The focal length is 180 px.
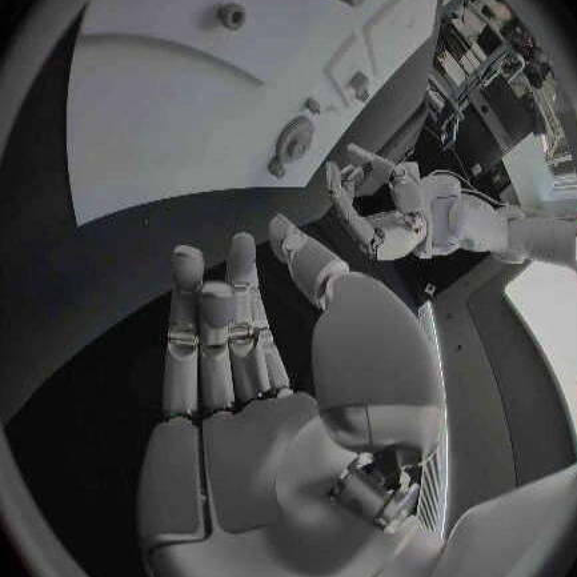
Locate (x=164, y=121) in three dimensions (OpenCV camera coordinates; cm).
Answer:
(-9.3, -9.9, 9.3)

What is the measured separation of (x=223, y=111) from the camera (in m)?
0.123

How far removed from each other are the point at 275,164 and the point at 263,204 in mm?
105

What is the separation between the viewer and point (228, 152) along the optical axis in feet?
0.545

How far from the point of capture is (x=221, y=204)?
23.5cm

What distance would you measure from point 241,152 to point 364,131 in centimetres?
36.0

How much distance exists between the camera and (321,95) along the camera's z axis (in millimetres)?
178

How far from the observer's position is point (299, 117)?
0.191 metres

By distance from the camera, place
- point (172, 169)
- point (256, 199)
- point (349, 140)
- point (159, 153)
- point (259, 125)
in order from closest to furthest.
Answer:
point (159, 153) < point (172, 169) < point (259, 125) < point (256, 199) < point (349, 140)

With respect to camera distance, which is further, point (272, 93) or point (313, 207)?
point (313, 207)

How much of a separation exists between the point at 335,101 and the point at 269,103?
0.124m

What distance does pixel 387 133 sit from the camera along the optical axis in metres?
0.477

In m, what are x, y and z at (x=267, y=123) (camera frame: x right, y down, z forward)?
(-0.025, -0.148, 0.168)

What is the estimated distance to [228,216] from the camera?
273 millimetres

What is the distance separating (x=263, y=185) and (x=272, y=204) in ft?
0.297

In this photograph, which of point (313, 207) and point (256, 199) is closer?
point (256, 199)

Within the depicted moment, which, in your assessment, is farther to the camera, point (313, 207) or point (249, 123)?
point (313, 207)

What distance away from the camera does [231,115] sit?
0.131 metres

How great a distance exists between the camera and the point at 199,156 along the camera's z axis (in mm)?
143

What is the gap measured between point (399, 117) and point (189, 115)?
0.642 meters

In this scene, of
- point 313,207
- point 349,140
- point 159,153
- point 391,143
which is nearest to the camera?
point 159,153

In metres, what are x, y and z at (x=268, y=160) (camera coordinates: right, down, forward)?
(-0.028, -0.142, 0.225)

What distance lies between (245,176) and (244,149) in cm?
4.1
